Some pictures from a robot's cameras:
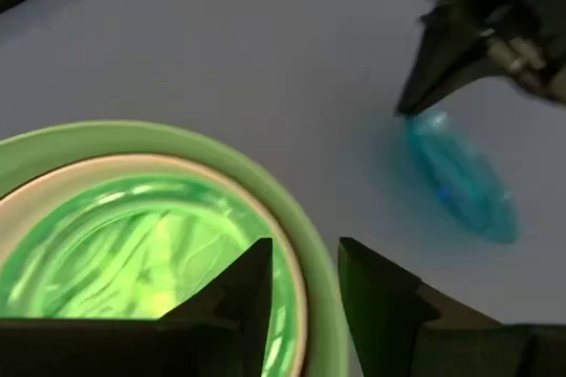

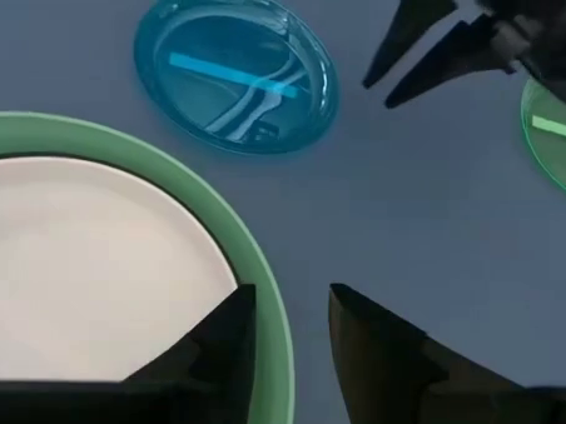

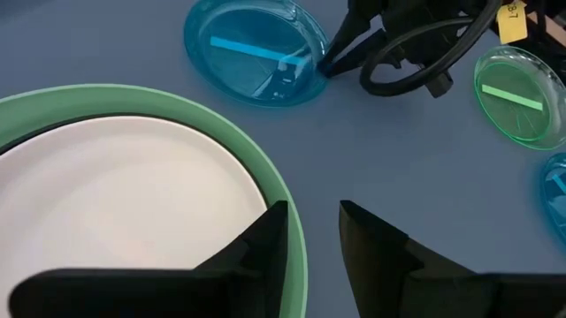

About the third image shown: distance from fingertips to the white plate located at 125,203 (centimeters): 16.7
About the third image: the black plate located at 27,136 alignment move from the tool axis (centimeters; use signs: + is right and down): -18.1, -0.7
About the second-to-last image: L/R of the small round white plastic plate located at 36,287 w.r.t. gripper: left
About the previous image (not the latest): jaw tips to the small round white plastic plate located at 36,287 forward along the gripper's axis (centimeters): 9.5
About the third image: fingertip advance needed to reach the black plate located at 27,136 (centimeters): 8.5
